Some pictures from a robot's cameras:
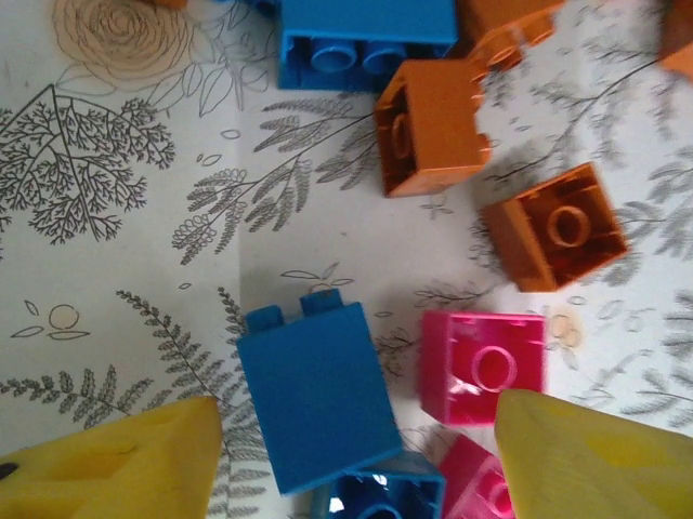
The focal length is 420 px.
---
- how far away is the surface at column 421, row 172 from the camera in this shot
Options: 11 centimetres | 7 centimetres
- 11 centimetres
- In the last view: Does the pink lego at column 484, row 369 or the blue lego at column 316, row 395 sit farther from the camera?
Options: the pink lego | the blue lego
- the pink lego
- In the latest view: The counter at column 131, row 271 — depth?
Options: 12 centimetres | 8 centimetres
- 12 centimetres
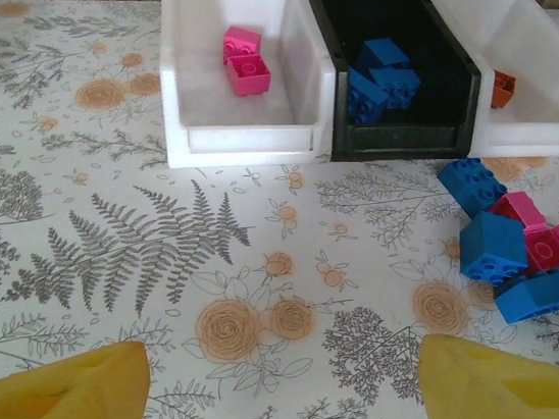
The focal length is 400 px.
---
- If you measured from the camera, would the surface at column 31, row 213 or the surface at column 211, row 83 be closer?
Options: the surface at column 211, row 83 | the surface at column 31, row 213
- the surface at column 31, row 213
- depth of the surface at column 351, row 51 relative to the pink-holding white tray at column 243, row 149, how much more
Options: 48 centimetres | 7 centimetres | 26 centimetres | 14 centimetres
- 14 centimetres
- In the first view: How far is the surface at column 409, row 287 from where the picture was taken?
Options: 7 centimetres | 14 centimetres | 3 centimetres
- 14 centimetres
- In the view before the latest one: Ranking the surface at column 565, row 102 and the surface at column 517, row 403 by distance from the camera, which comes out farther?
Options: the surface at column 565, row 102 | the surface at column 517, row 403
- the surface at column 565, row 102
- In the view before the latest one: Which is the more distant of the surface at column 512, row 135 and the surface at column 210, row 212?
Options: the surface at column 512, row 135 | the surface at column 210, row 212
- the surface at column 512, row 135
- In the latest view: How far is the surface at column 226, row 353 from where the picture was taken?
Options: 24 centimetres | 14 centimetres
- 24 centimetres
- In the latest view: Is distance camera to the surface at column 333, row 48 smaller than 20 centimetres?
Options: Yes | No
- No
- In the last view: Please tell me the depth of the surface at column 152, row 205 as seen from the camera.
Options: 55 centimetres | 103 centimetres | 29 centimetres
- 29 centimetres
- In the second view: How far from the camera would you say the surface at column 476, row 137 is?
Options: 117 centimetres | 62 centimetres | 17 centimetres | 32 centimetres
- 32 centimetres
